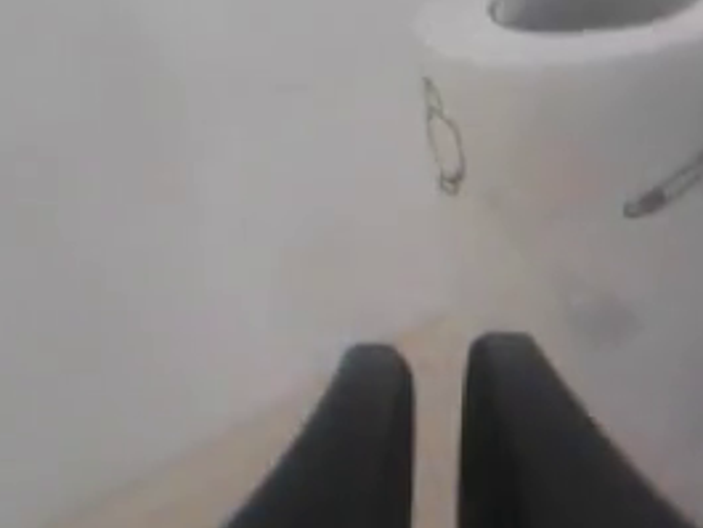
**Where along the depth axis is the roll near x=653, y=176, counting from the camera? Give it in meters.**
Approximately 0.235 meters

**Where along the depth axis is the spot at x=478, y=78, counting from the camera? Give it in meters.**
Approximately 0.237 meters

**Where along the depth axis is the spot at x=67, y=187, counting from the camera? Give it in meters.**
Approximately 0.517 meters

